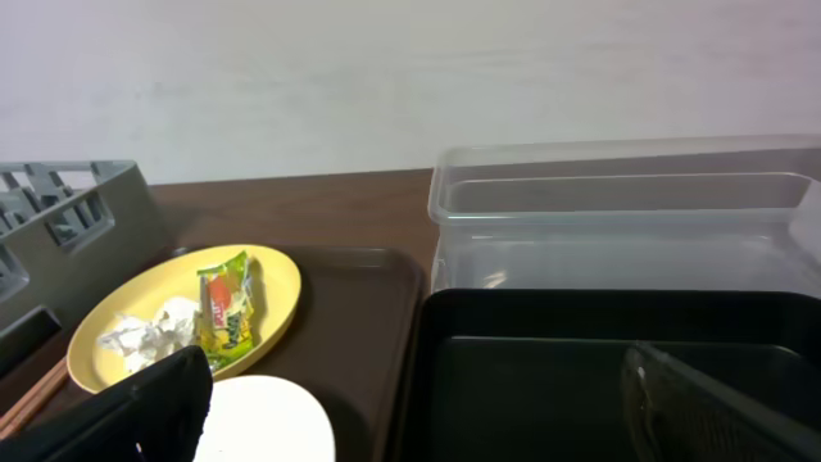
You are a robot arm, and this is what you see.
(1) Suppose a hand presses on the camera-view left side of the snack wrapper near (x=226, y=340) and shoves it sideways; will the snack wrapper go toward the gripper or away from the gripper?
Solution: toward the gripper
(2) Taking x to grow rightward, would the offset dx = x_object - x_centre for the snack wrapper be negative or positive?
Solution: negative
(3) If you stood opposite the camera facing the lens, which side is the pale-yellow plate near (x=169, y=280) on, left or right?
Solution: right
